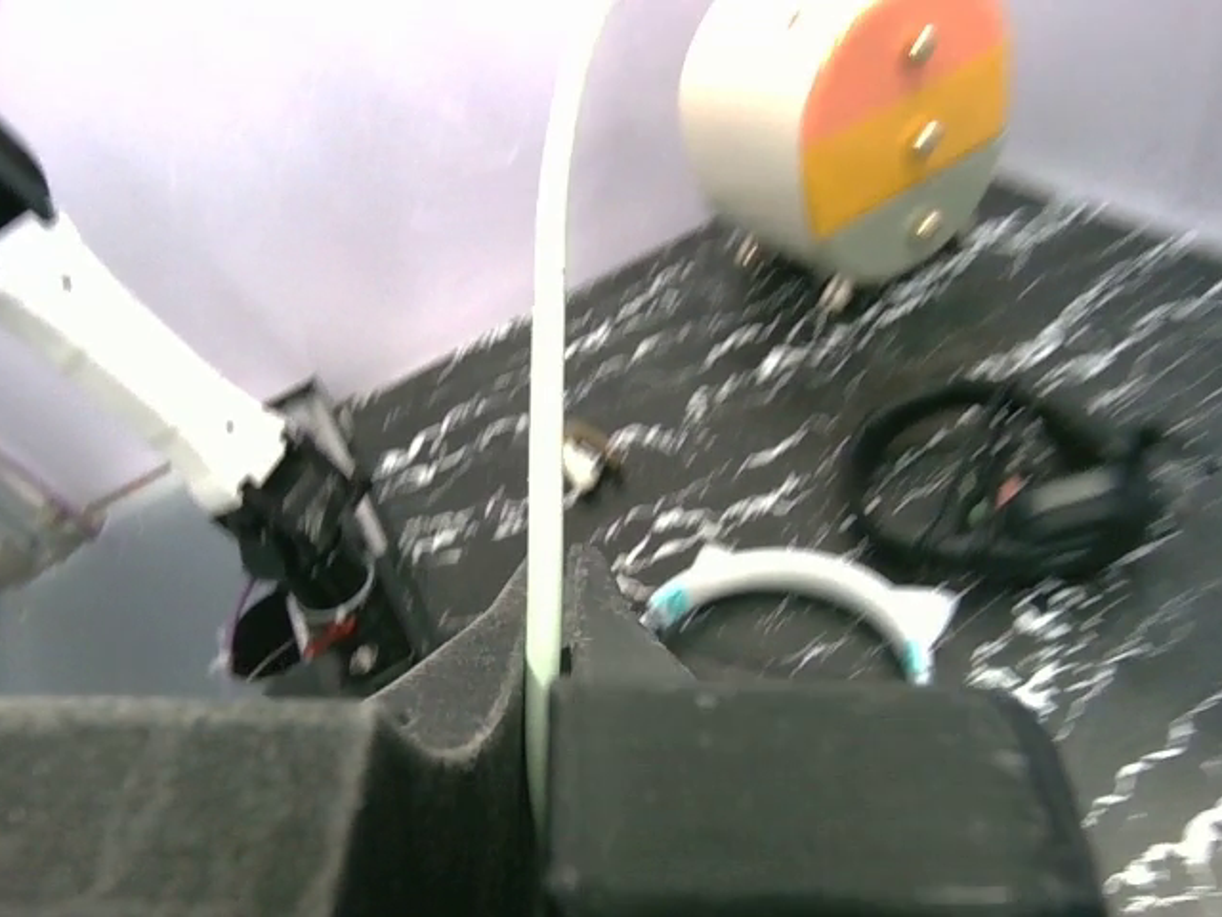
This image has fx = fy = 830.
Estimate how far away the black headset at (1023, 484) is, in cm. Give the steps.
True size ≈ 19.3 cm
Endpoints: (848, 457), (1163, 506)
Size in pixels = √((1163 − 848)² + (506 − 457)²) = 319 px
Depth = focal length × true size / size in pixels = 830 × 19.3 / 319 = 50.2 cm
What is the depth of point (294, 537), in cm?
55.0
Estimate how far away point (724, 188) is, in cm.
73.8
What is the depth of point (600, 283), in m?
0.888
